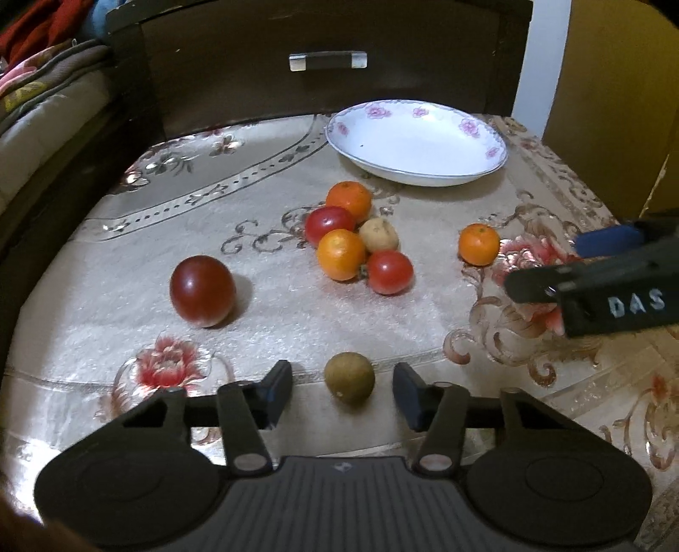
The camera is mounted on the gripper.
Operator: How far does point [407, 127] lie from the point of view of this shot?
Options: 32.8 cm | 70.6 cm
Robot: 32.8 cm
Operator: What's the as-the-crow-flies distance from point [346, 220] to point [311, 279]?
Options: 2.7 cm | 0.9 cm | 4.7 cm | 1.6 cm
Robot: 4.7 cm
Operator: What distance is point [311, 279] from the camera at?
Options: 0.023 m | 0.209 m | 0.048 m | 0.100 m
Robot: 0.209 m
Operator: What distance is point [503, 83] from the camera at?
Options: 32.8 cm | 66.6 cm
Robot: 32.8 cm
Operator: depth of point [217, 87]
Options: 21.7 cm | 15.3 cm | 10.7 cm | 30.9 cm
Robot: 30.9 cm
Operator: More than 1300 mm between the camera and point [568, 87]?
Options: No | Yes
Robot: No
